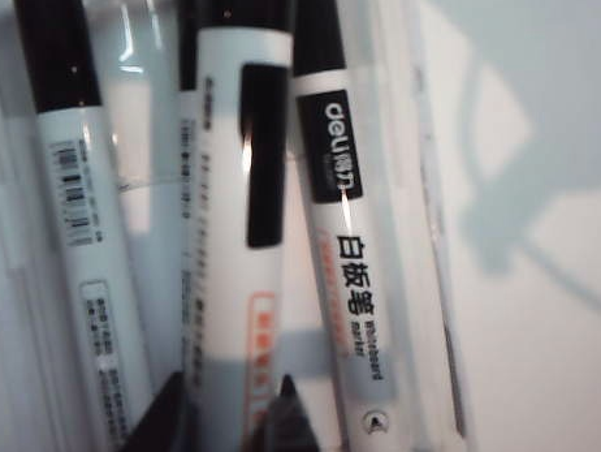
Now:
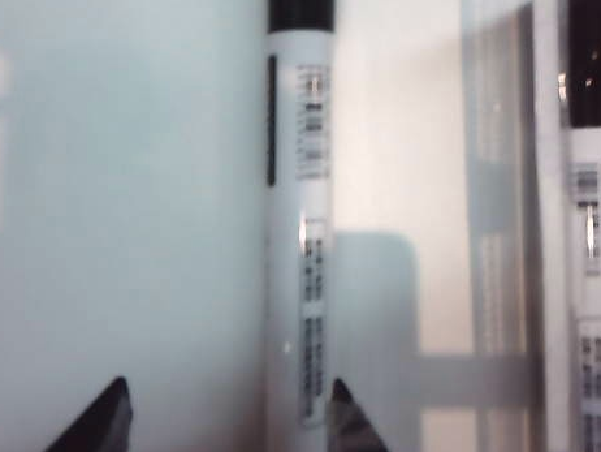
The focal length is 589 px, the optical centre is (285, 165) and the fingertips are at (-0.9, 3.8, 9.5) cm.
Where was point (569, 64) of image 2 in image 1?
[22, 54]
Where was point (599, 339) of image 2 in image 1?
[100, 300]
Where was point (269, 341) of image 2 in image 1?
out of view
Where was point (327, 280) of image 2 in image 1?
out of view
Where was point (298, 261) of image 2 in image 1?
out of view
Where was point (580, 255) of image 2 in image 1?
[68, 226]
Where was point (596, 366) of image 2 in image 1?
[102, 325]
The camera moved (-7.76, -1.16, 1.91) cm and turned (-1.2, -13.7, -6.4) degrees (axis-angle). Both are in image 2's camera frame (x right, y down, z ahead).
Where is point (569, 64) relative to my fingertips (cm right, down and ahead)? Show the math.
Match in image 1: (22, 54)
Lens distortion: small
With the camera's turn undone = (22, 54) rotated by (1.2, 13.7, 6.4) degrees = (190, 30)
Shift in x = 190 - 569 = -379 px
Pixels from centre = 190 - 285 = -95 px
Depth = (focal length * move right - pixels from centre * move ahead) / shift = (589 * (-7.76) - (-95) * 1.91) / (-379) = (-4570.64 - (-181.45)) / (-379) = -4389.19 / (-379) = 11.6 cm
Right of the camera = (x - centre x) * depth / focal length = (569 - 285) * 11.6 / 589 = 5.6 cm
Down from the camera = (y - centre y) * depth / focal length = (64 - 165) * 11.6 / 589 = -2.0 cm
From the fingertips = (right, down, depth) - fingertips = (5.6, -2.0, 11.6) - (-0.9, 3.8, 9.5) = (6.5, -5.8, 2.1) cm
Is that point where the fingertips would close? no
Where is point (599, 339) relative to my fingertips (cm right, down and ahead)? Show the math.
Match in image 1: (100, 300)
Lens distortion: small
With the camera's turn undone = (100, 300) rotated by (1.2, 13.7, 6.4) degrees = (234, 268)
Shift in x = 234 - 599 = -365 px
Pixels from centre = 234 - 285 = -51 px
Depth = (focal length * move right - pixels from centre * move ahead) / shift = (589 * (-7.76) - (-51) * 1.91) / (-365) = (-4570.64 - (-97.41)) / (-365) = -4473.23 / (-365) = 12.3 cm
Right of the camera = (x - centre x) * depth / focal length = (599 - 285) * 12.3 / 589 = 6.6 cm
Down from the camera = (y - centre y) * depth / focal length = (339 - 165) * 12.3 / 589 = 3.6 cm
From the fingertips = (right, down, depth) - fingertips = (6.6, 3.6, 12.3) - (-0.9, 3.8, 9.5) = (7.5, -0.2, 2.8) cm
Is that point where the fingertips would close? no
